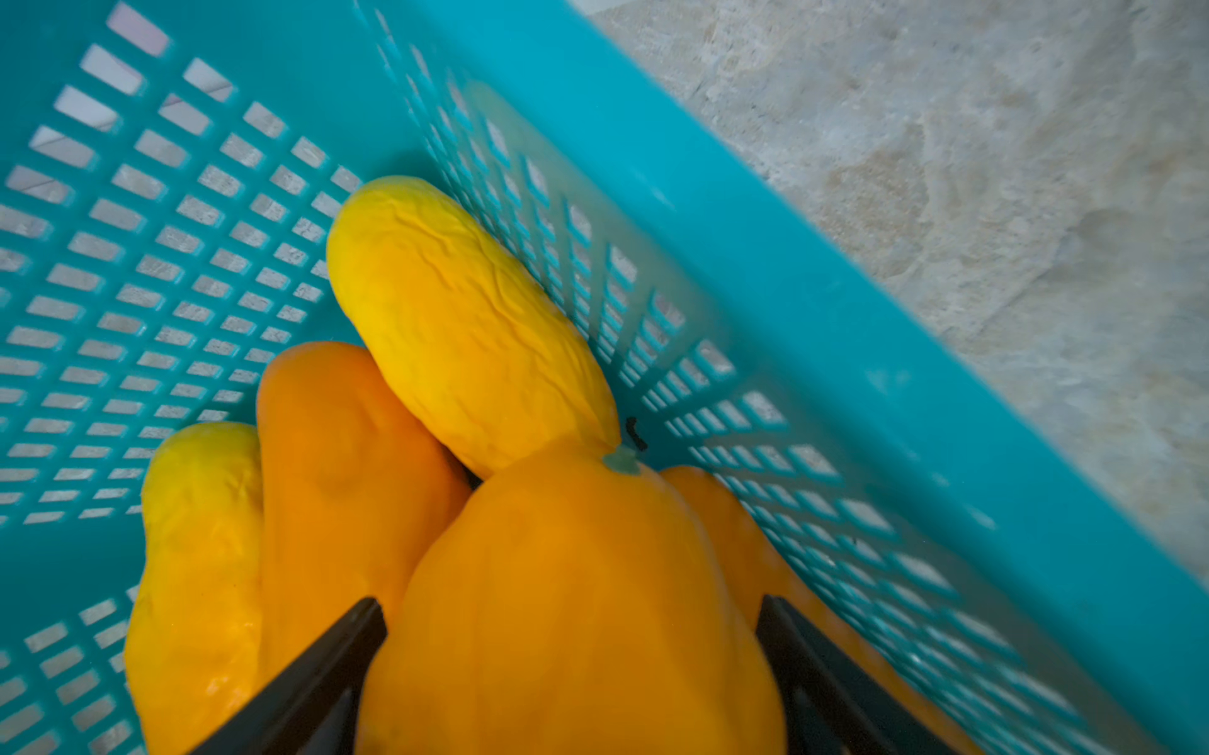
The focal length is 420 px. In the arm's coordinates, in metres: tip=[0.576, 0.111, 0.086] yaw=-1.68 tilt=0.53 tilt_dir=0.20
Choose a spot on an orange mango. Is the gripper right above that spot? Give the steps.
Orange mango: pixel (563, 555)
Going straight down, the gripper lands at: (580, 618)
Error right in the image ~ 0.002 m
Error up in the image ~ 0.022 m
Image right, in the arm's axes = (cos(yaw), sin(yaw)) = (cos(-1.68), sin(-1.68)) = (-0.109, -0.994)
Image up, in the arm's axes = (-sin(yaw), cos(yaw)) = (0.994, -0.109)
Move = error right * image right + error up * image up = 0.002 * (-0.109, -0.994) + 0.022 * (0.994, -0.109) = (0.022, -0.004) m
Goal = tip + move = (0.576, 0.111) + (0.022, -0.004) = (0.598, 0.107) m
Distance to move = sqrt(0.022**2 + (-0.004)**2) = 0.022 m
Lined up (within 0.02 m)? 0.022 >= 0.02, so no
